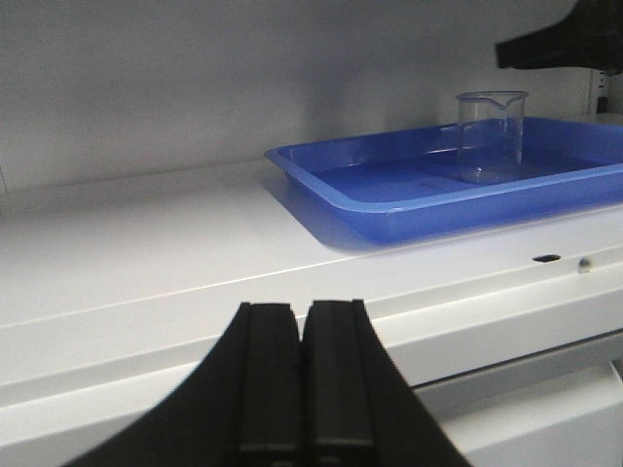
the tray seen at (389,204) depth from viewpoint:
12 inches.
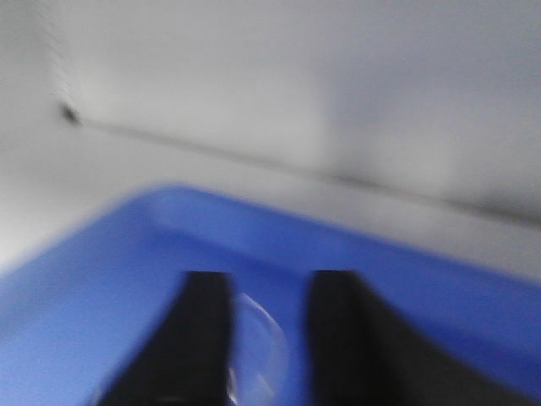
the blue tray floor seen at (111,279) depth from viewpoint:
12 inches.
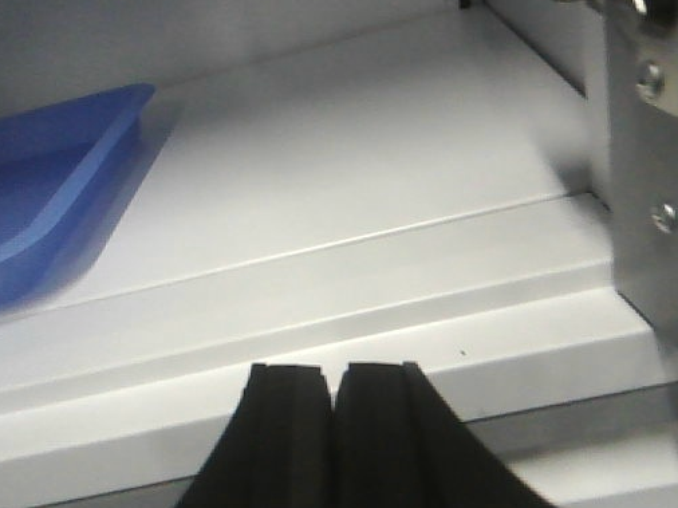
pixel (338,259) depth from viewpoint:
11 inches.
